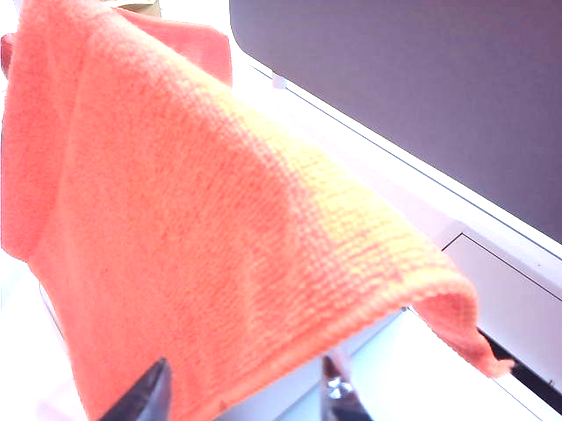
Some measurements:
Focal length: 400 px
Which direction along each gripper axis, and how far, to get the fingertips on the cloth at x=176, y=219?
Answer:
31mm to the left, 5mm up, 56mm forward
